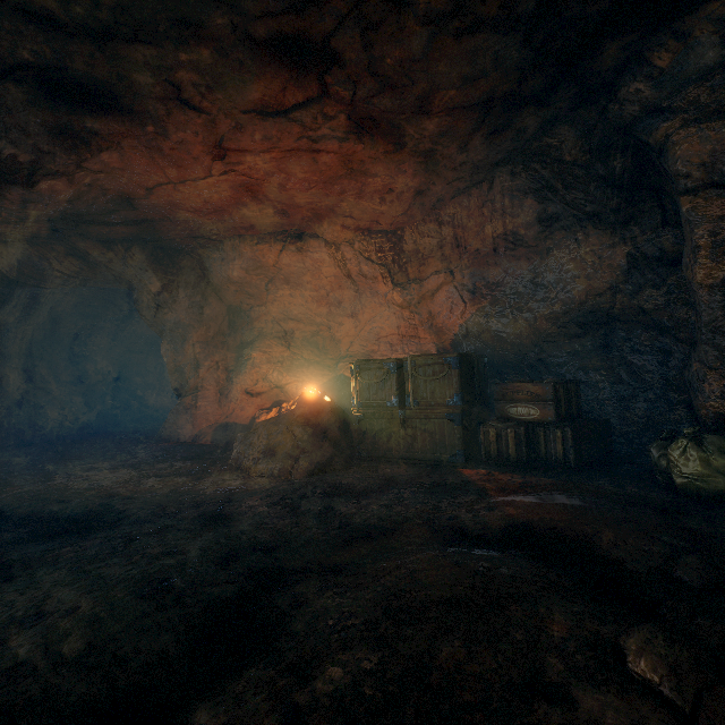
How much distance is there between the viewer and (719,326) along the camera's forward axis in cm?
390

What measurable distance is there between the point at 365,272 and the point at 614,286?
534cm

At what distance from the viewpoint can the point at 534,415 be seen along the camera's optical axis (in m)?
5.47

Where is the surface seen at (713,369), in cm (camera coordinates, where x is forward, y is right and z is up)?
(400, 387, -8)

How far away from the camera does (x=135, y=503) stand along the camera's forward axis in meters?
4.96

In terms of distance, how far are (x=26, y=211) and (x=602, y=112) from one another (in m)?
8.95

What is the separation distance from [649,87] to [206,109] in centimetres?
542

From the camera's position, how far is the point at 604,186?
5.37 m

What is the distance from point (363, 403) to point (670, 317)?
498cm

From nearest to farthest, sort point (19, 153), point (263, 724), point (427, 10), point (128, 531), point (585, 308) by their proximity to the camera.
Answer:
point (263, 724), point (427, 10), point (128, 531), point (19, 153), point (585, 308)

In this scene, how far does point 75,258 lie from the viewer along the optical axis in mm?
9055

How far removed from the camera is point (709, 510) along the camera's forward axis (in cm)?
342

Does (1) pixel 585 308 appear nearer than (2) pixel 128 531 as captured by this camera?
No

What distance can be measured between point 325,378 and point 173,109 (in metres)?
7.02

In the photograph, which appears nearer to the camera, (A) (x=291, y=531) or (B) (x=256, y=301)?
(A) (x=291, y=531)

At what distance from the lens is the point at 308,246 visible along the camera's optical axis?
8.99 m

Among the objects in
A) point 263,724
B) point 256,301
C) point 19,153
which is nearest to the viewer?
point 263,724

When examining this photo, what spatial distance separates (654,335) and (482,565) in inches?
211

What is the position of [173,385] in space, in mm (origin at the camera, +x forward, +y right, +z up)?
(10109, -5260, -648)

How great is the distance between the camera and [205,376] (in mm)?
9812

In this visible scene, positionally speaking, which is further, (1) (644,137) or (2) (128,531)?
(1) (644,137)

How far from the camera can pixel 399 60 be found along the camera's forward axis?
386 centimetres

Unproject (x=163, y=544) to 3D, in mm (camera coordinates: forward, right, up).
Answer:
(3588, -1968, -1800)
